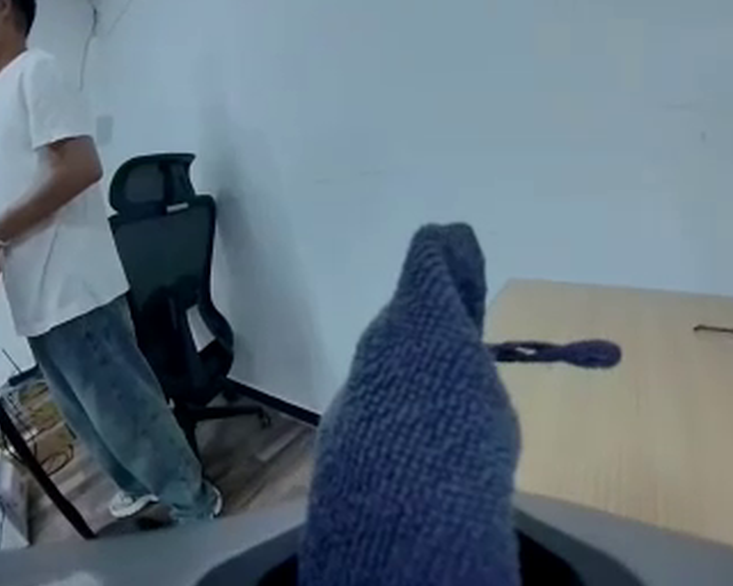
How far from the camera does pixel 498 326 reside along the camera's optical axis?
436 mm

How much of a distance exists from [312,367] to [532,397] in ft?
3.413

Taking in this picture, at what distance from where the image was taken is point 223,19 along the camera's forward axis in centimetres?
98.0

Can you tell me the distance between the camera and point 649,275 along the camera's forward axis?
533mm

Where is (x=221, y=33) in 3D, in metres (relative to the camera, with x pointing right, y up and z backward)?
(-0.515, 0.867, -1.005)

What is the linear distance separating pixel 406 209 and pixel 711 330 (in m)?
0.667

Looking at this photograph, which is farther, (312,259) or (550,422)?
(312,259)

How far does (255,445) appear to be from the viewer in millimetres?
1386

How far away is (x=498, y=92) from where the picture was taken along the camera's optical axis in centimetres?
60.4

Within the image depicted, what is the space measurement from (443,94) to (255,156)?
0.657 m

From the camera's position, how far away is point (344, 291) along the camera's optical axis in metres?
1.034

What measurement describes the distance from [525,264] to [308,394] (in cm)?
98.5

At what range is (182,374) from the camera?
3.775ft

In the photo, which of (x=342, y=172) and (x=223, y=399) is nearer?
(x=342, y=172)

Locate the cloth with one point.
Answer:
(413,456)

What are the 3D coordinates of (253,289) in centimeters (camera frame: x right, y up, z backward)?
(-42.8, 1.4, -130.6)

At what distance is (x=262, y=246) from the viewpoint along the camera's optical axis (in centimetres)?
119.7

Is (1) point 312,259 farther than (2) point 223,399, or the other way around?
(2) point 223,399
